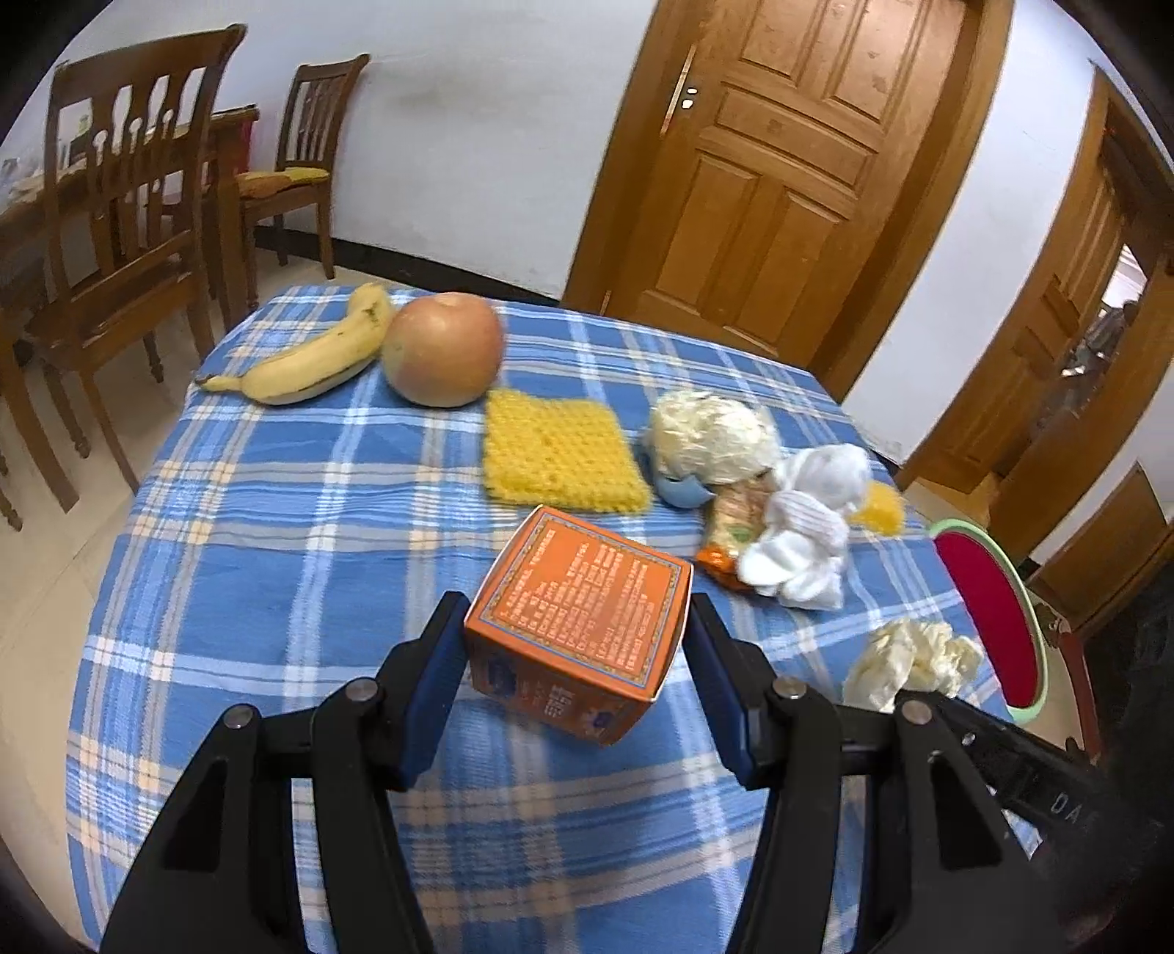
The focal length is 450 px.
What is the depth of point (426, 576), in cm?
17.7
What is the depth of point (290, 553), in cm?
16.4
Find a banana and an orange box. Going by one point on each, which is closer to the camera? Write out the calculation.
Banana: pixel (315, 365), depth ≈ 21.3 cm
Orange box: pixel (577, 614), depth ≈ 10.1 cm
Depths: 10.1 < 21.3
Closer to the camera: orange box
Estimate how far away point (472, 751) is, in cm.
13.6
